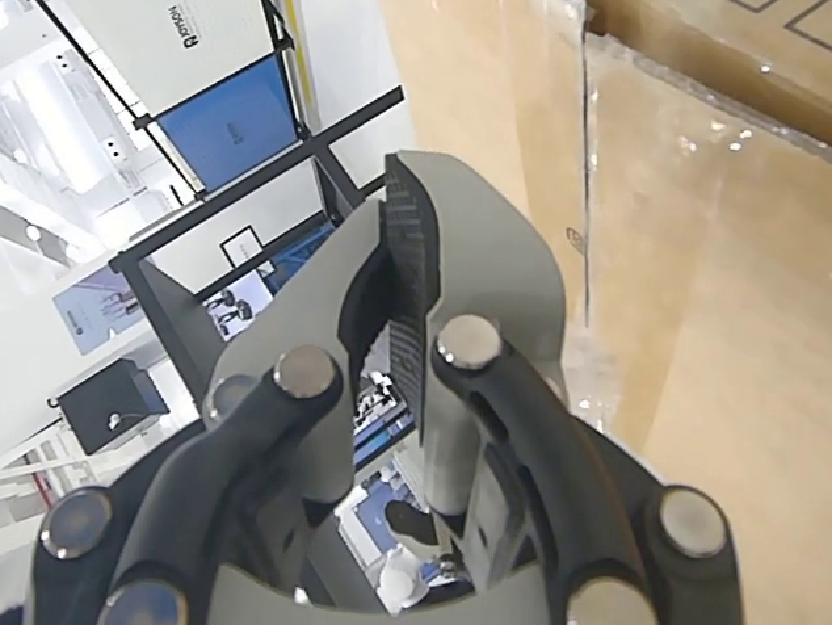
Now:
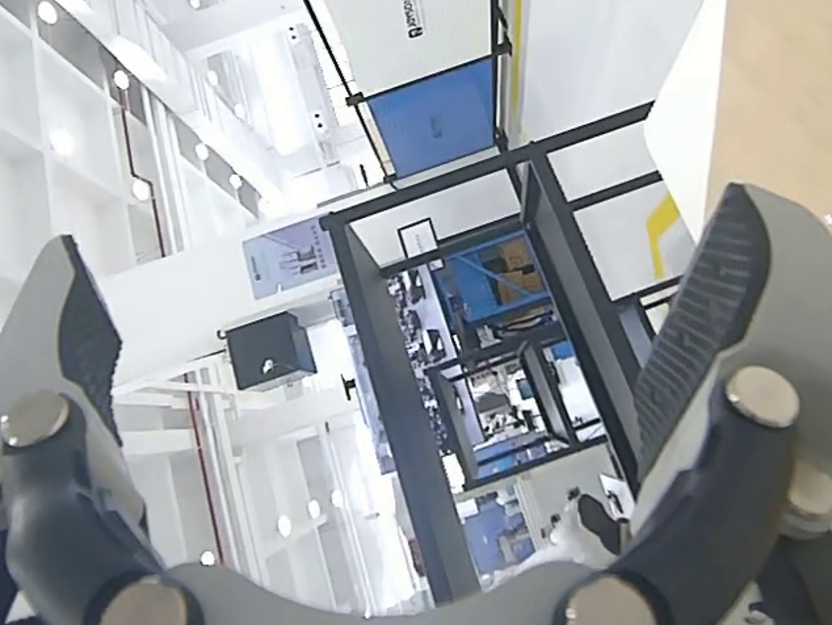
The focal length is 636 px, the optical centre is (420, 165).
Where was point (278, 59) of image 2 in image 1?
[52, 92]
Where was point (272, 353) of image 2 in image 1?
[116, 406]
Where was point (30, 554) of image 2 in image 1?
on the gripper
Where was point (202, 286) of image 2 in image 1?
[19, 356]
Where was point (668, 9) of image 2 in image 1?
out of view
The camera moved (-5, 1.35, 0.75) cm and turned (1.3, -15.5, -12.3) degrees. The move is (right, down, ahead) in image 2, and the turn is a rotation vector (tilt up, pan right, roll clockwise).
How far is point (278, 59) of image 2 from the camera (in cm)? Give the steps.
Match in image 1: (52, 92)
Lens distortion: small
With the camera's turn undone = (52, 92) rotated by (-1.3, 15.5, 12.3) degrees = (274, 62)
Shift in x = 274 - 278 = -4 px, too small to triangulate
Depth ≈ 607.8 cm
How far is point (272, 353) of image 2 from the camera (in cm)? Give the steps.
Match in image 1: (116, 406)
Lens distortion: small
With the camera's turn undone = (116, 406) rotated by (-1.3, 15.5, 12.3) degrees = (264, 352)
Shift in x = 264 - 272 = -8 px, too small to triangulate
Depth ≈ 403.2 cm
